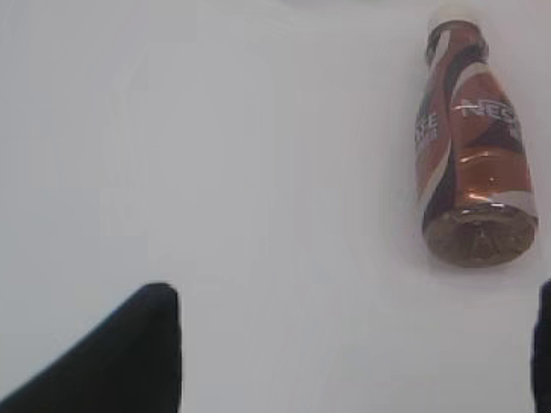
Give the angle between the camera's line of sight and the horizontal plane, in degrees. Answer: 56 deg
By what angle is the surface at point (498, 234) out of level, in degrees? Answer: 88 deg
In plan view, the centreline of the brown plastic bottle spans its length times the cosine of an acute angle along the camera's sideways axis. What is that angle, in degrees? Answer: 88 deg
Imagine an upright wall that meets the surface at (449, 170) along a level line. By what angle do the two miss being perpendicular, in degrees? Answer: 29 deg
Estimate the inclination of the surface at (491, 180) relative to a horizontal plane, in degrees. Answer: 8 deg
